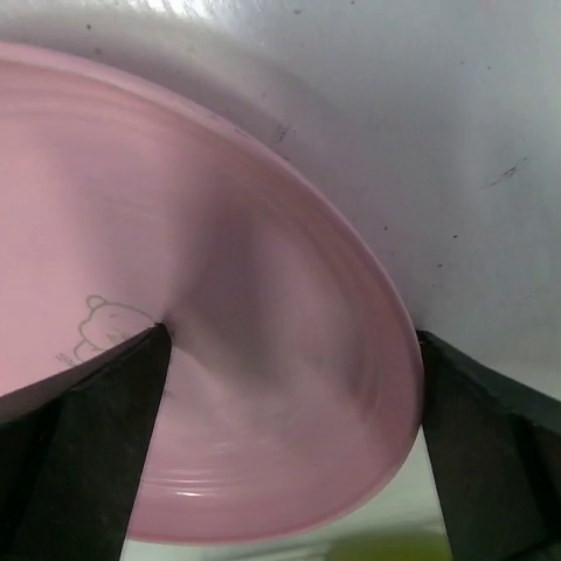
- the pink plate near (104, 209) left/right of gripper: left
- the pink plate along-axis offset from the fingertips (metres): 0.012
